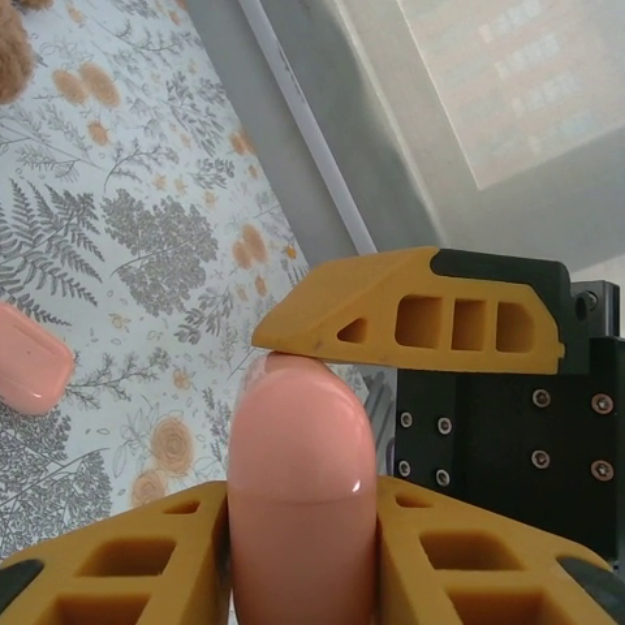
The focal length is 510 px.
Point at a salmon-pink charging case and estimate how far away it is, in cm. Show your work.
Pixel: (302, 495)
Opposite edges: (227, 489), (375, 489)
Size in the image = 375 − 227 = 148 px
Physical size ≈ 2.0 cm
Distance from the camera = focal length × physical size / size in the image = 510 × 2.0 / 148 = 6.9 cm
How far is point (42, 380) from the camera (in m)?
0.261
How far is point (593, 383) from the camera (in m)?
0.124
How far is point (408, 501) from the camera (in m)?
0.080
